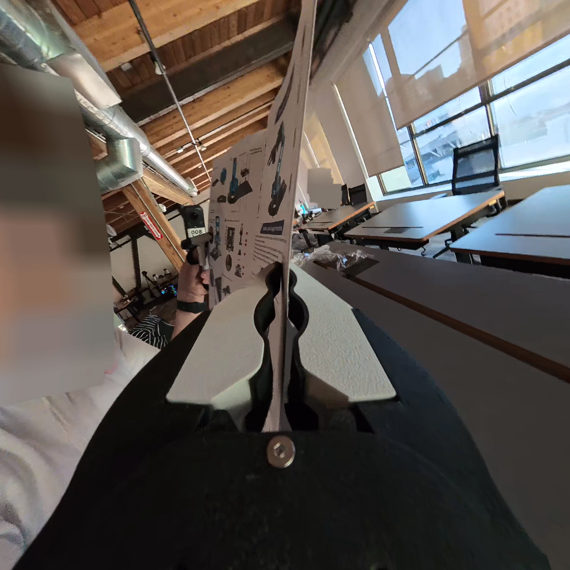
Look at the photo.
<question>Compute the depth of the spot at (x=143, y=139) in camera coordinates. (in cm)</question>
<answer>314.6</answer>
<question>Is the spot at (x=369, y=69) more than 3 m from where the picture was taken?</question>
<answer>yes</answer>
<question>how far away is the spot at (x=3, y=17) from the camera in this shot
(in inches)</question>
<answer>47.9</answer>
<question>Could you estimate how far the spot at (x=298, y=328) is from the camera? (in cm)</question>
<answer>10.5</answer>
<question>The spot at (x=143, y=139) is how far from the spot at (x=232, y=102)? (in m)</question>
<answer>2.019</answer>
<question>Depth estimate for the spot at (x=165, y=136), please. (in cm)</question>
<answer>420.1</answer>
